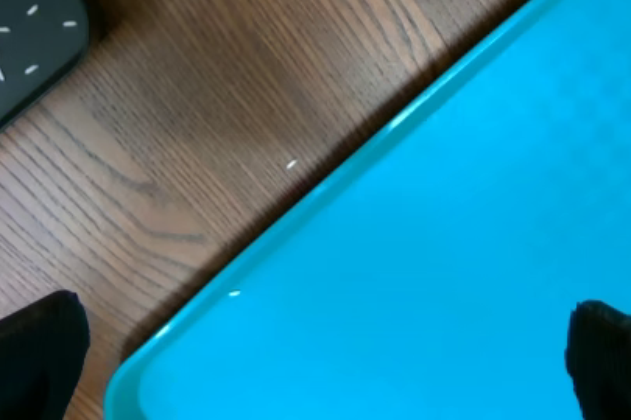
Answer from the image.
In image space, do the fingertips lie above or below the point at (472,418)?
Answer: above
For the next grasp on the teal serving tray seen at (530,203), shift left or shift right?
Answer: right
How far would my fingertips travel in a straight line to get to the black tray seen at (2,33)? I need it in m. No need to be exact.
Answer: 0.22
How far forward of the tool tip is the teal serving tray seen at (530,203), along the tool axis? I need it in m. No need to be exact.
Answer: 0.17
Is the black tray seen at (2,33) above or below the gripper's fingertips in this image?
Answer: above
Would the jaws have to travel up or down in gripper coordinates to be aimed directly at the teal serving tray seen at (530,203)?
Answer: down
